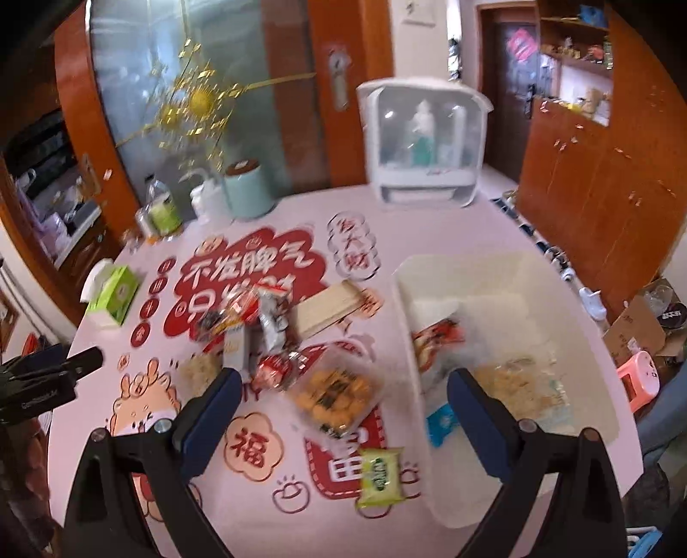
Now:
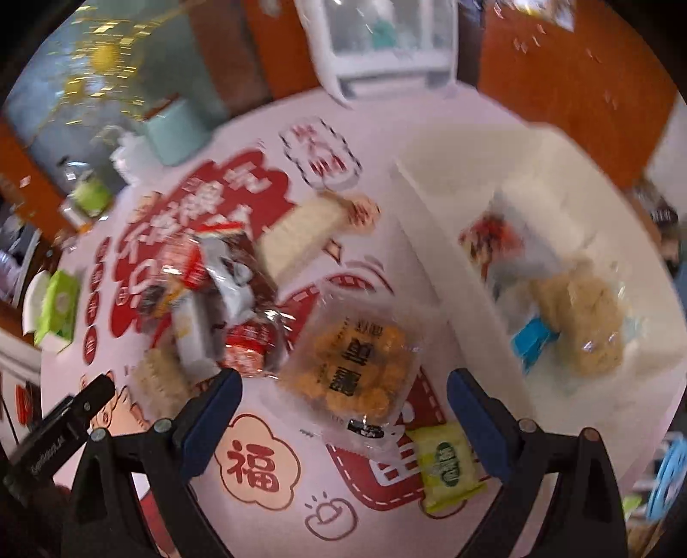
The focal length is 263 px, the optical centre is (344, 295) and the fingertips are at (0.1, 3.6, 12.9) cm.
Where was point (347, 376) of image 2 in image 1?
[328, 398]
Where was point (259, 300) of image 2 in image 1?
[288, 343]
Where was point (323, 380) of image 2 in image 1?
[314, 398]
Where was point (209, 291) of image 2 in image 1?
[255, 329]
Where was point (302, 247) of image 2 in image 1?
[324, 318]
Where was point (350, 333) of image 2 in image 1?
[337, 375]
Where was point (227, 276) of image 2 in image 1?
[271, 322]
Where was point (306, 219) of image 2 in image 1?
[331, 299]
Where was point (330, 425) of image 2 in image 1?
[311, 427]
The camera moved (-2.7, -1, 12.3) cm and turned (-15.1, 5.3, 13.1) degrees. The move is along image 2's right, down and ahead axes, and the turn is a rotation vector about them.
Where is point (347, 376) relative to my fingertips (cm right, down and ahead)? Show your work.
Match in image 1: (328, 398)
Lens distortion: too large to triangulate
Estimated depth ≈ 16.3 cm
Right of the camera ≈ 0.2 cm
Down from the camera ≈ 5.2 cm
Offset = (right, down, depth) - fingertips = (0.2, 5.2, 16.3) - (0.1, 3.6, 12.9) = (0.1, 1.6, 3.4) cm
Would the fingertips close on that exact spot? no
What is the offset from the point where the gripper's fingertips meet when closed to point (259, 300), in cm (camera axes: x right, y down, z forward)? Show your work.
Match in image 1: (288, 343)
Lens distortion: too large to triangulate
Estimated depth ≈ 22.1 cm
Right of the camera ≈ -7.4 cm
Down from the camera ≈ 0.4 cm
Offset = (right, down, depth) - fingertips = (-7.4, 0.4, 22.1) - (0.1, 3.6, 12.9) = (-7.5, -3.2, 9.2) cm
Would the fingertips close on that exact spot? no
